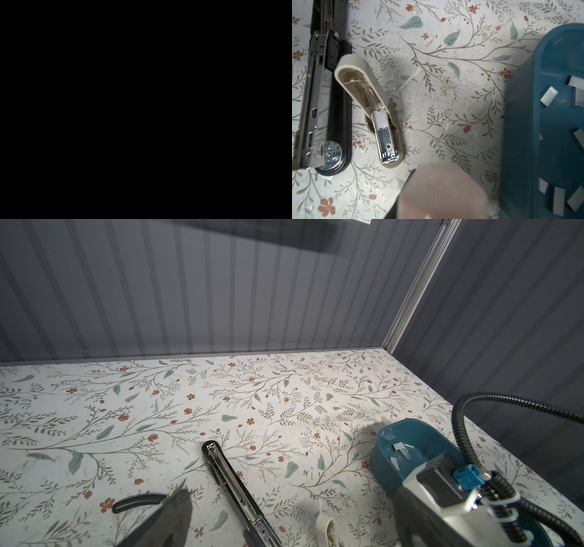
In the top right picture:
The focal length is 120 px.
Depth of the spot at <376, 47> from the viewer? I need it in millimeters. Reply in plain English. The spot at <376, 47> is at a depth of 167 millimeters.
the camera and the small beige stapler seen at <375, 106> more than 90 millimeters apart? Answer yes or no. Yes.
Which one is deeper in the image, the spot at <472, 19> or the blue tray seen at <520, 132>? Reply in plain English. Between the blue tray seen at <520, 132> and the spot at <472, 19>, the object deeper in the scene is the spot at <472, 19>.
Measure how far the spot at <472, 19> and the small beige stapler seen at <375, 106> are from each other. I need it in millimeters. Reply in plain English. The straight-line distance between the spot at <472, 19> and the small beige stapler seen at <375, 106> is 179 millimeters.
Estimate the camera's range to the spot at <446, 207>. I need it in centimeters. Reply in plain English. The distance between the lens and the spot at <446, 207> is 6.0 centimeters.
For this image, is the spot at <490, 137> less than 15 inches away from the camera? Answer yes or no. Yes.
